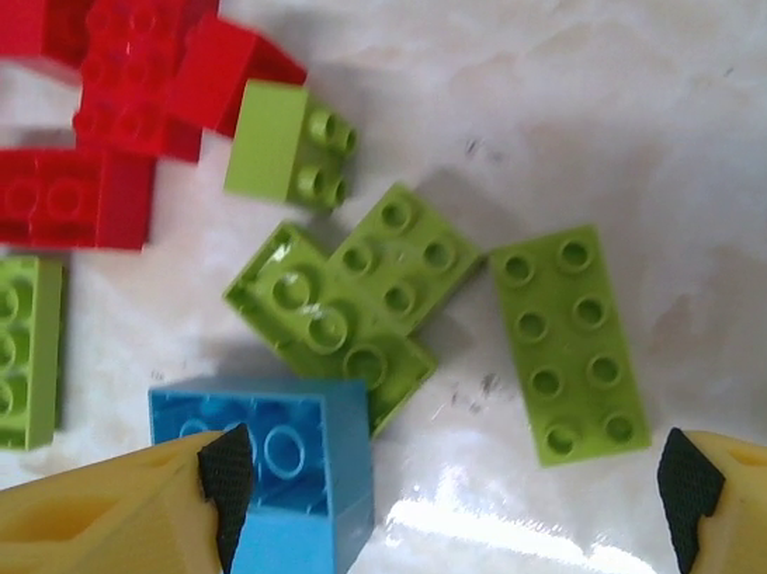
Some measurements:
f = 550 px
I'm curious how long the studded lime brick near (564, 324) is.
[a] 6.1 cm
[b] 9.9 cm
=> [a]
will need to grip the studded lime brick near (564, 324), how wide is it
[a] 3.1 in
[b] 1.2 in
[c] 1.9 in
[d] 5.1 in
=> [b]
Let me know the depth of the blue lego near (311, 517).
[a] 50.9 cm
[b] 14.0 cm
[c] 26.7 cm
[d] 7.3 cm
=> [b]
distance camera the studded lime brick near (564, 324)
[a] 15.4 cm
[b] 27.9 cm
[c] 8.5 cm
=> [a]
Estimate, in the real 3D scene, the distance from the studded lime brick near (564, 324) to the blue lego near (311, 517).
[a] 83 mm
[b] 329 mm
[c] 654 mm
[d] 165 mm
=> [a]
